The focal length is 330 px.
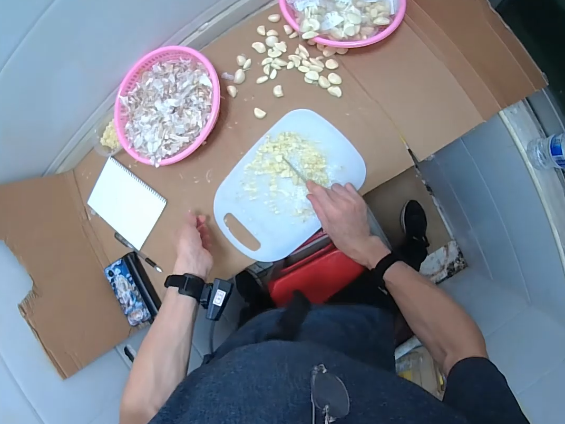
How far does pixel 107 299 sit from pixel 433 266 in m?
1.32

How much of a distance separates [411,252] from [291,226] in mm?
856

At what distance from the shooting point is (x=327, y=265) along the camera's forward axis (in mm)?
964

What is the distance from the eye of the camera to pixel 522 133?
52.6 cm

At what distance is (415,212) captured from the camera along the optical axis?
4.470 feet

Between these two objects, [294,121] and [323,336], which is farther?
[294,121]

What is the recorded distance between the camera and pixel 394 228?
55.34 inches

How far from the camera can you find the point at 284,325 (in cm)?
45.6

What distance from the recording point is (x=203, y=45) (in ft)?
2.24

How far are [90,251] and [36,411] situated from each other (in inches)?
16.03

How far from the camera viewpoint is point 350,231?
56.1 cm

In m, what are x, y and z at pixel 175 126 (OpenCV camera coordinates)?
(-0.206, -0.174, 0.602)

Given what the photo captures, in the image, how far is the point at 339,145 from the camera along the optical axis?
0.63 meters

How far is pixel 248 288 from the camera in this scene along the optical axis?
1.41m

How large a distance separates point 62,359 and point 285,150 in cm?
62.6

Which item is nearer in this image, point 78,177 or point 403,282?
point 403,282

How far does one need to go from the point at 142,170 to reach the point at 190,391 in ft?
1.78

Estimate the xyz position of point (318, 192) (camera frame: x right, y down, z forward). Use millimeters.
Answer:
(63, -35, 566)

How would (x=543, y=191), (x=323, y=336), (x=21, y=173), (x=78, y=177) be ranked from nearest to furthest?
(x=323, y=336) < (x=543, y=191) < (x=21, y=173) < (x=78, y=177)

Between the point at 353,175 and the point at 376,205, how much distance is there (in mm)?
855

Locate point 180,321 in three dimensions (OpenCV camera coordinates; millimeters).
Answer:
(-150, 160, 443)

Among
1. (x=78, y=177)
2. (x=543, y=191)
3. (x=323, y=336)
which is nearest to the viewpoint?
(x=323, y=336)
